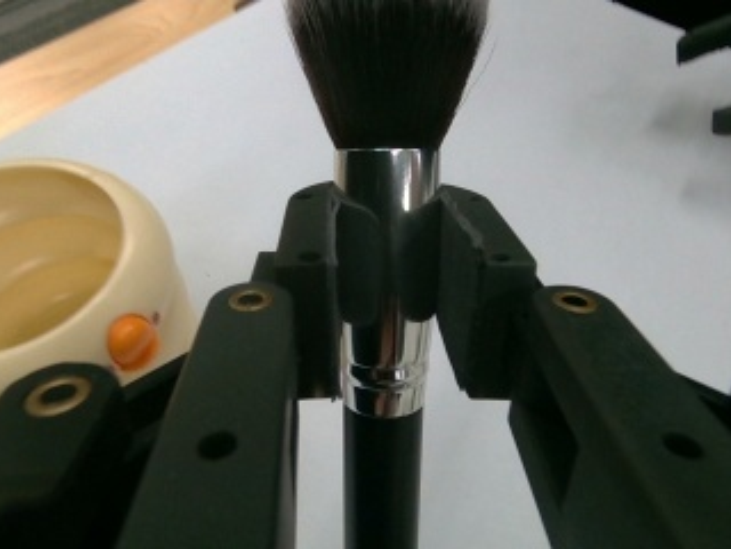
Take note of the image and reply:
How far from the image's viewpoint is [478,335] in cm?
8.7

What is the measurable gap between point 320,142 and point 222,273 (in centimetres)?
12.8

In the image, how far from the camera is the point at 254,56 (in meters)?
0.404

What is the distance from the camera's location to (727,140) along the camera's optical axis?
1.341ft

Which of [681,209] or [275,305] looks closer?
[275,305]

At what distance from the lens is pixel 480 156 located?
0.360 metres

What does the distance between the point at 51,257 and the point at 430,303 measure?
0.187 m

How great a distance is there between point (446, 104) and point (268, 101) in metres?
0.308

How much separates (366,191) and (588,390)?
0.178ft

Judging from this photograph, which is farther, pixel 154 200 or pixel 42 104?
pixel 42 104

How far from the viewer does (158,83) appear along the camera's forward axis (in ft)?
1.213

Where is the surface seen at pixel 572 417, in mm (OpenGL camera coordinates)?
(28, -19, -66)

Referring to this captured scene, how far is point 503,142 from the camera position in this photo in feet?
1.213

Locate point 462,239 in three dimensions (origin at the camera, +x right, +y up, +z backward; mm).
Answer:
(18, 7, -92)

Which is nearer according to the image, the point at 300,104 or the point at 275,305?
the point at 275,305

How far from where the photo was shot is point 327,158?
347mm

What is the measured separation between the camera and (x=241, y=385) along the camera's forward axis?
0.062 metres
